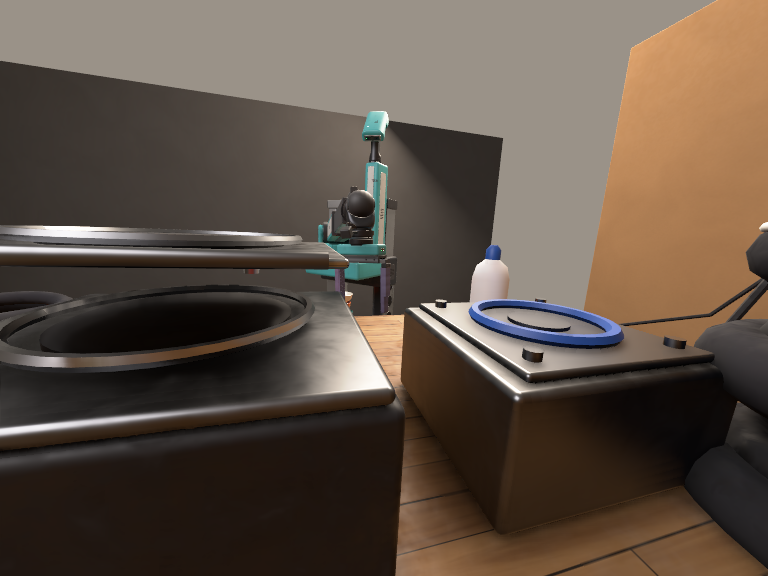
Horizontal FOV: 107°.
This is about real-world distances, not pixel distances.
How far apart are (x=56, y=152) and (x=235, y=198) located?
1591 millimetres

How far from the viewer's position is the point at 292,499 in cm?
24.2

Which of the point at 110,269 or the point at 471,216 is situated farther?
the point at 471,216

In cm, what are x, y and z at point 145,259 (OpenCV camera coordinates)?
(-17.8, -2.1, 21.3)

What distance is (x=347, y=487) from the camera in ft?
0.83

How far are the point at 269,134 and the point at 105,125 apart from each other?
152.2 centimetres

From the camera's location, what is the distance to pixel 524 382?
0.35 m

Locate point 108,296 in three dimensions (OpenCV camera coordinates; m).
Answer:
(-0.431, 0.013, 0.445)

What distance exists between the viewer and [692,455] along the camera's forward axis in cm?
43.4

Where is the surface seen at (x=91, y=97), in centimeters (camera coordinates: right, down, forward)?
(-282.5, -184.0, 274.8)

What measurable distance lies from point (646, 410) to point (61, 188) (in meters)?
4.46

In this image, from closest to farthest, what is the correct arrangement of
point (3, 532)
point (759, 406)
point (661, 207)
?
point (3, 532) < point (759, 406) < point (661, 207)

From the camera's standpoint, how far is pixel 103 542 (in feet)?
0.68

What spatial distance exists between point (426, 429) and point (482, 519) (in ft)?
0.60

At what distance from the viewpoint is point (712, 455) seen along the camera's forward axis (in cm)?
43.4

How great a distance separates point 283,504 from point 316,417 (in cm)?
7.8

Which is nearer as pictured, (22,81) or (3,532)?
(3,532)

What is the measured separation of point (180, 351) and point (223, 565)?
18.2 centimetres

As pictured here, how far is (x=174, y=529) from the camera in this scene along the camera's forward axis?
0.22 meters

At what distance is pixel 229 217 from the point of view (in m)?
3.25

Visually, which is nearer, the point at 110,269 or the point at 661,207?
the point at 661,207

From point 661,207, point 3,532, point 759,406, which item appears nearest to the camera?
point 3,532

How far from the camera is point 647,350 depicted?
0.44 meters
